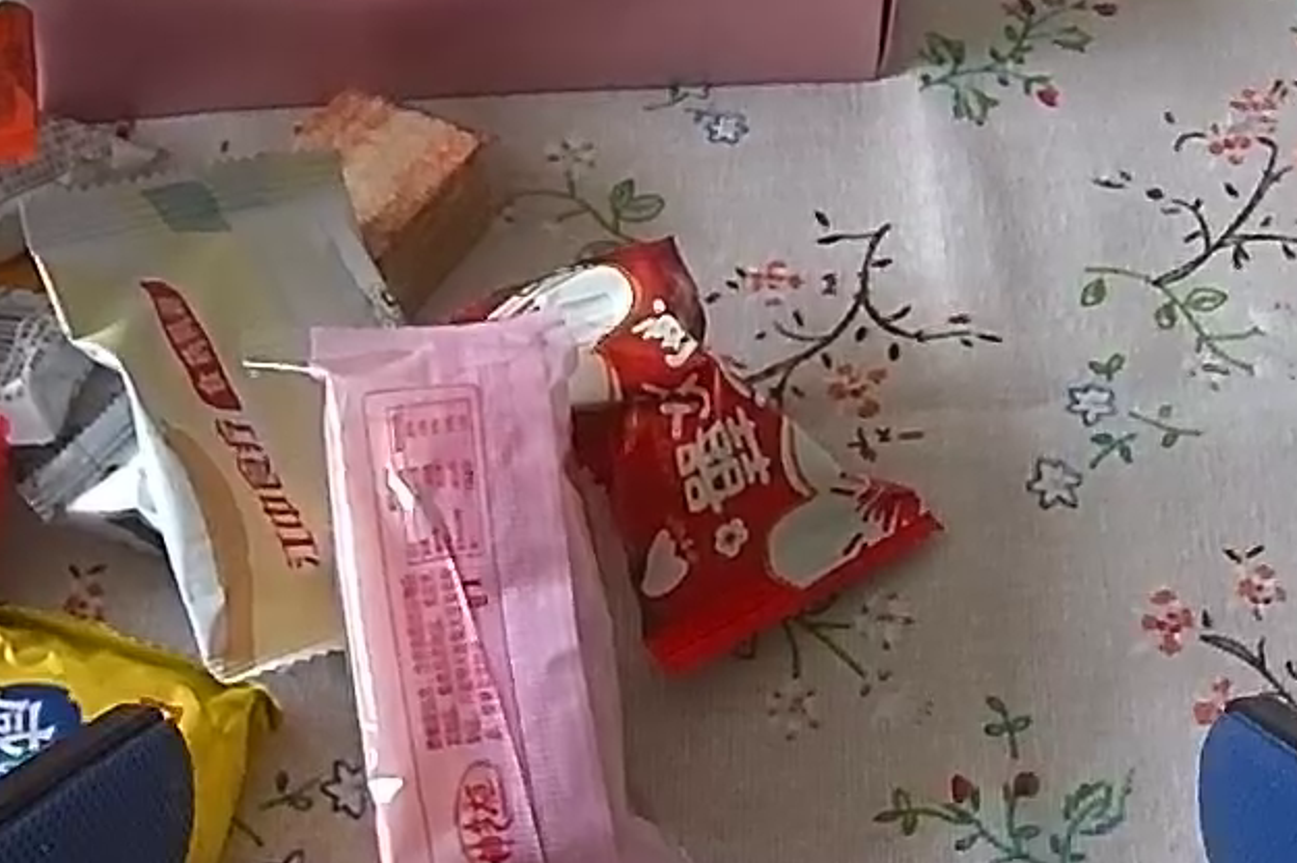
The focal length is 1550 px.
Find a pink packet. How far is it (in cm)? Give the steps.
Location: (517, 853)
Edge pixels: (354, 669), (611, 634)
Span in the image = sqrt((611 - 354)^2 + (669 - 634)^2) = 259 px
Physical span: about 3.5 cm
Depth = focal length * physical span / span in the image = 1550 * 3.5 / 259 = 20.9 cm
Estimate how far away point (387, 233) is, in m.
0.274
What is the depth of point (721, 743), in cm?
23.0
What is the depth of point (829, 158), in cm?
30.6
